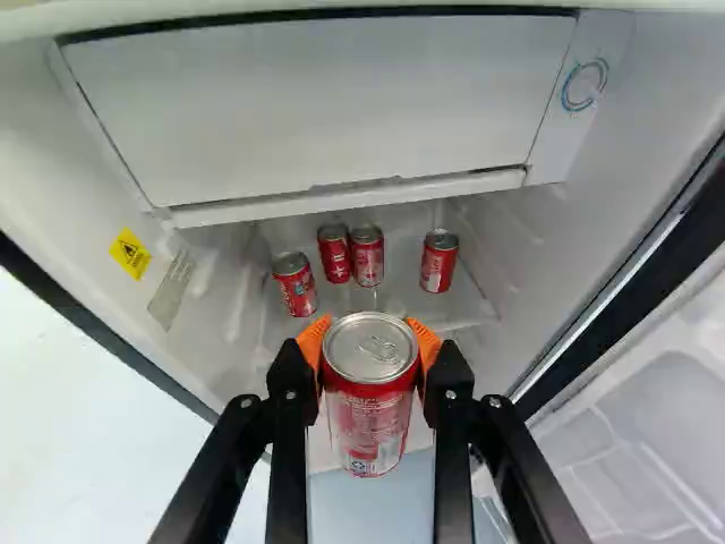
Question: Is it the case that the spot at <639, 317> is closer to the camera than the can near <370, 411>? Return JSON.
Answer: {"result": false}

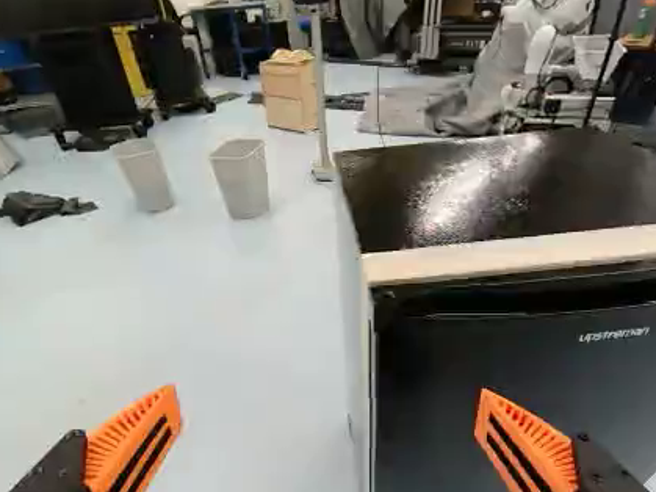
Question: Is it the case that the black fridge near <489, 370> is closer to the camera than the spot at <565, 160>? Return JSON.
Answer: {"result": true}

